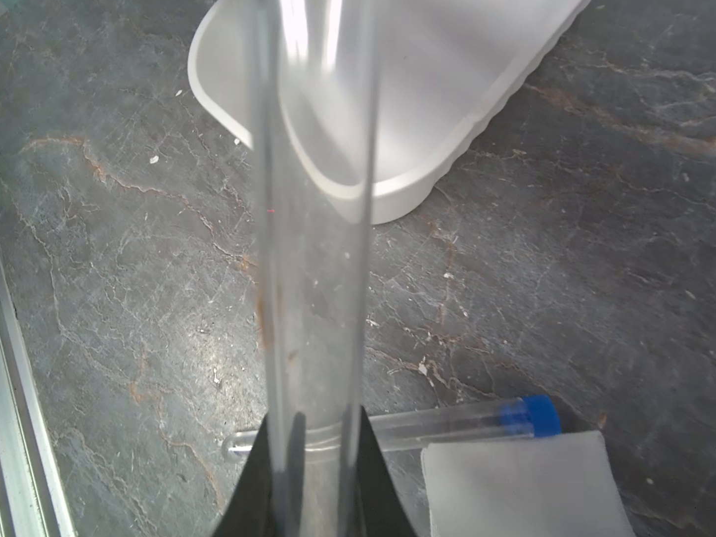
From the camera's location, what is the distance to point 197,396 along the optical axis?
0.631 feet

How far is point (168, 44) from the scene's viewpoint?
0.888 ft

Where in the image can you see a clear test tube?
[312, 217]

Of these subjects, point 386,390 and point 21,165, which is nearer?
point 386,390

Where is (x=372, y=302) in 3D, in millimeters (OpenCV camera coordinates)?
(6, 17, 195)

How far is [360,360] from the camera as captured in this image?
0.19 metres

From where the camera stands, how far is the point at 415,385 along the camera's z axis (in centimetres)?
18.2

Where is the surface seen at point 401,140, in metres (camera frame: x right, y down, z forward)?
(0.026, -0.077, 0.217)

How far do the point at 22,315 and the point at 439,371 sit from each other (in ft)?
0.99

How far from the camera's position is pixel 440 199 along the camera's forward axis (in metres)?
0.20

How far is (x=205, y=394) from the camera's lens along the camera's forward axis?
19.2 centimetres

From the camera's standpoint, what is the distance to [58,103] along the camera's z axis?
273 millimetres

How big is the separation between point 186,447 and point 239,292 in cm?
8.9

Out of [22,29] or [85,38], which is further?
[22,29]

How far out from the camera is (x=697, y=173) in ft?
0.64

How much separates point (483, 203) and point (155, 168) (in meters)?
0.24

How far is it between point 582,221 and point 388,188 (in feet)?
0.37

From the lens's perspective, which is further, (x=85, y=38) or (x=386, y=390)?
(x=85, y=38)
